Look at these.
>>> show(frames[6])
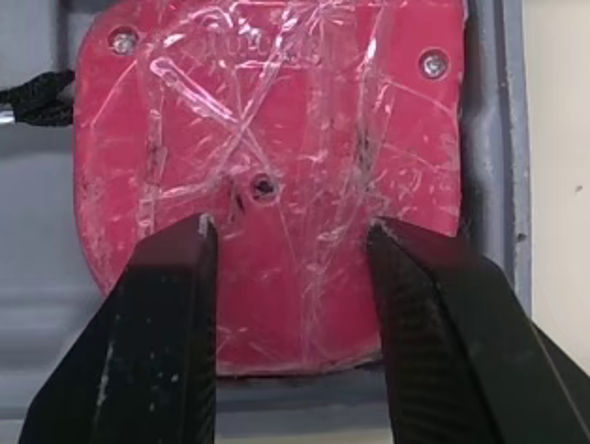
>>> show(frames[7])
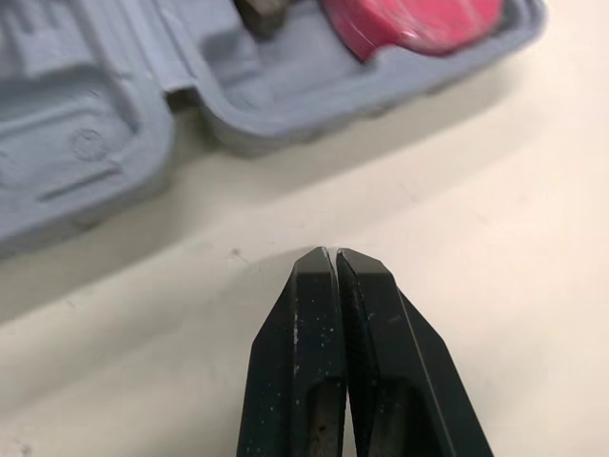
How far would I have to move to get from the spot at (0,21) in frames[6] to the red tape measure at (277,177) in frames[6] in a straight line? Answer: approximately 2.0 in
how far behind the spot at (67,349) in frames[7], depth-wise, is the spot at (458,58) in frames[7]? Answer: approximately 0.9 in
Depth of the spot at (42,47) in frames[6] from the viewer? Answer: approximately 4.5 in
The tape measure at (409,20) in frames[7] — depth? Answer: approximately 4.1 in
